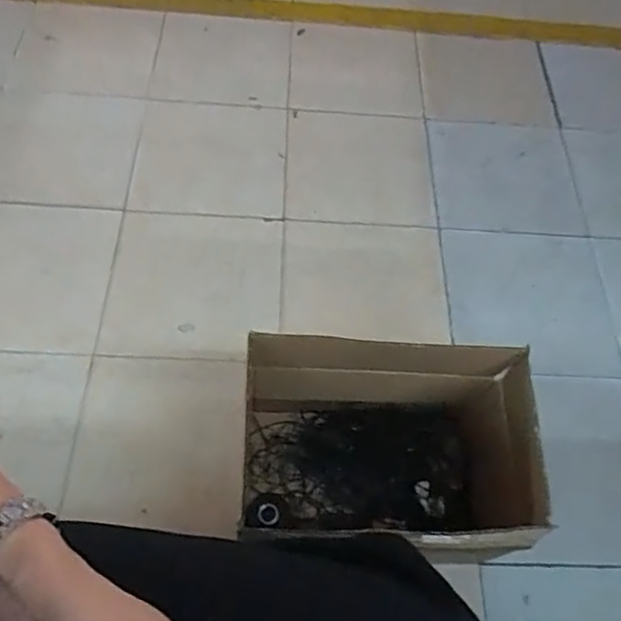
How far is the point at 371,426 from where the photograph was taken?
3.937 ft

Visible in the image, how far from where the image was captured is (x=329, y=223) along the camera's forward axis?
152.3cm

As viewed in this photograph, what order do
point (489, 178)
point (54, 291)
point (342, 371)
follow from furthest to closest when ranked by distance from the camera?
point (489, 178), point (54, 291), point (342, 371)

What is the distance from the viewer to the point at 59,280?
1.48 metres

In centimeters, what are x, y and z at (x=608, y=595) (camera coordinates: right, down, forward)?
(56.9, 54.4, 113.4)

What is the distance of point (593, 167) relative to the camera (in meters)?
1.83

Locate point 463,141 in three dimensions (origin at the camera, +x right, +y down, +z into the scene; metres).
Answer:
(0.439, -0.487, 1.713)

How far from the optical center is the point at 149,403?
1.26m

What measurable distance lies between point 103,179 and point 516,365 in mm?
1154

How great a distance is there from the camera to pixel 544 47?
1.87 meters

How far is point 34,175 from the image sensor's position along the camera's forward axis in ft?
5.10

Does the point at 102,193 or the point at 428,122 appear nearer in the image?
the point at 102,193

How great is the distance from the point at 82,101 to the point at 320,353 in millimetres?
1153

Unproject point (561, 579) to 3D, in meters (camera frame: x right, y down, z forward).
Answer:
(0.479, 0.513, 1.136)

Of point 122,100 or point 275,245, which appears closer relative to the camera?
point 275,245

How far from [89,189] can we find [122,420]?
0.65 m

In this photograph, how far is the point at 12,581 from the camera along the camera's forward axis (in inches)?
11.05

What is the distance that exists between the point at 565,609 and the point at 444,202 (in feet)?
3.31

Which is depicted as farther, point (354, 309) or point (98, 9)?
point (98, 9)

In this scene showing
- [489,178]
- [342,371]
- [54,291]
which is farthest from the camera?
[489,178]

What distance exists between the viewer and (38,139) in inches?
62.96

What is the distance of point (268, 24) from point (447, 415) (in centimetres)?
145.7

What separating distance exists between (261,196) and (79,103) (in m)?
0.59
